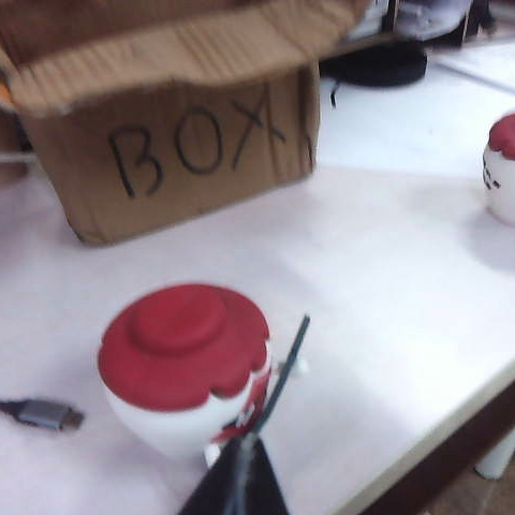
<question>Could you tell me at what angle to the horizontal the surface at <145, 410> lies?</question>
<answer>75°</answer>
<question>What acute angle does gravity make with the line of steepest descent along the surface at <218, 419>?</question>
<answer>7°</answer>
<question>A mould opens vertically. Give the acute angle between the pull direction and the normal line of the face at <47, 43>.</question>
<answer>88°</answer>
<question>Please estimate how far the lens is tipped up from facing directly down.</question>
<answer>51°</answer>
